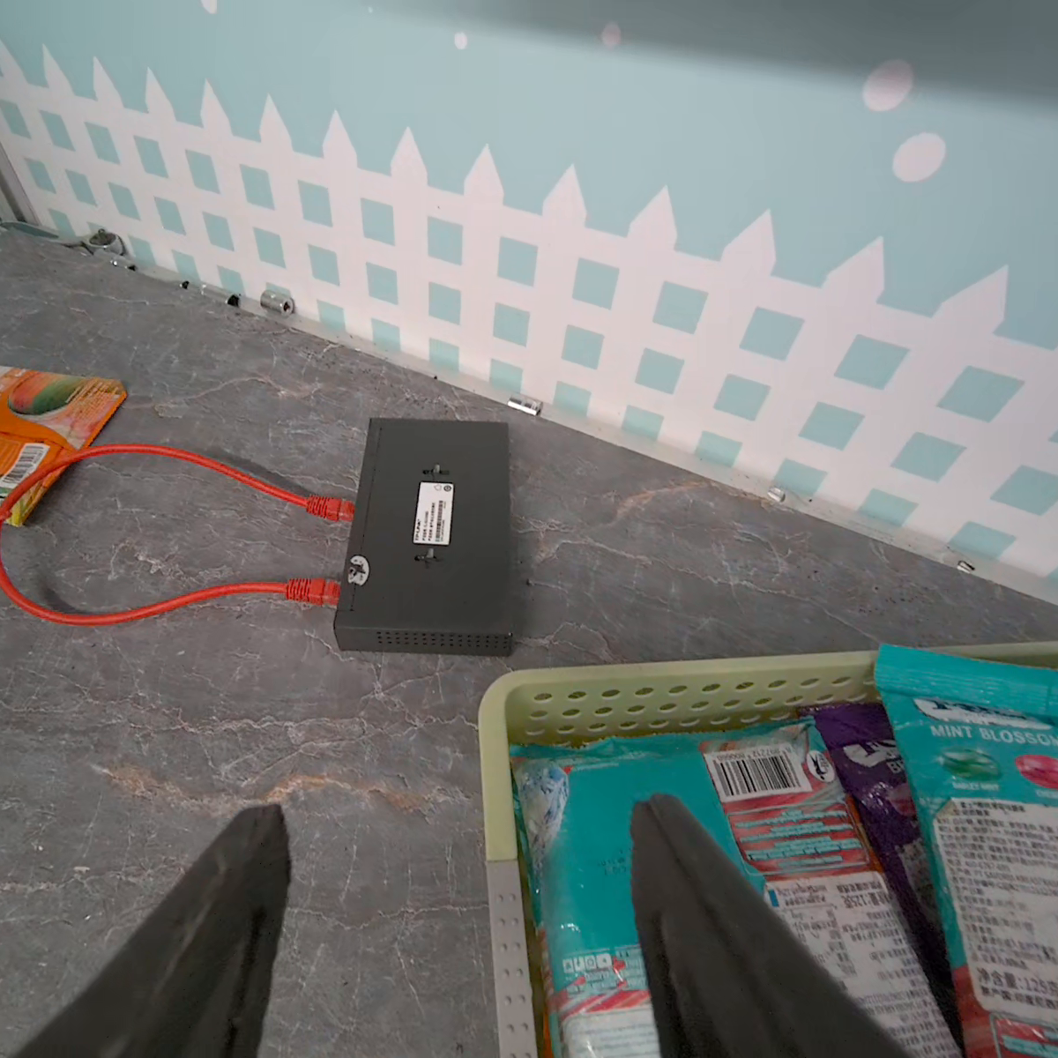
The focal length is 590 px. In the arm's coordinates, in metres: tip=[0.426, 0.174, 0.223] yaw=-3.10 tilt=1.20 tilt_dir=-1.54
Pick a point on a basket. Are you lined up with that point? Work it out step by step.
Basket: pixel (591, 703)
Going straight down, the gripper lands at: (448, 999)
Gap right in the picture ≈ 0.061 m
Gap up in the picture ≈ 0.093 m
Picture right, in the arm's axes = (cos(yaw), sin(yaw)) = (cos(-3.10), sin(-3.10)) = (-0.999, -0.042)
Picture up, in the arm's axes = (-sin(yaw), cos(yaw)) = (0.042, -0.999)
Move = gap right × picture right + gap up × picture up = 0.061 × (-0.999, -0.042) + 0.093 × (0.042, -0.999) = (-0.057, -0.095) m
Target = tip + move = (0.426, 0.174) + (-0.057, -0.095) = (0.369, 0.079) m
Distance to move = √((-0.057)² + (-0.095)²) = 0.111 m
Lined up (within 0.02 m)? 0.111 ≥ 0.02, so no
